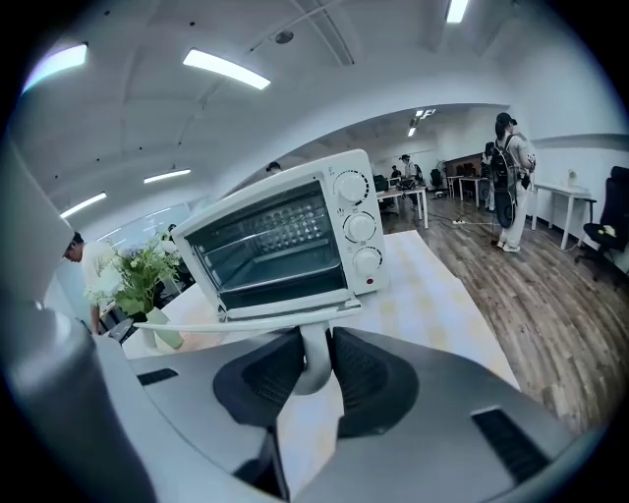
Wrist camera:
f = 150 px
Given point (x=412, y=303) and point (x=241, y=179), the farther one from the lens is point (x=241, y=179).
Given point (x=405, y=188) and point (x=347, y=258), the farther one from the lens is point (x=405, y=188).
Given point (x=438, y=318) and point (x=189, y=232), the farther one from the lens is point (x=189, y=232).
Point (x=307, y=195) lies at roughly 25 cm from the camera.
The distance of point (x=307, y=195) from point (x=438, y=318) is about 32 cm.
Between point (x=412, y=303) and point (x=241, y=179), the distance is 486 cm.
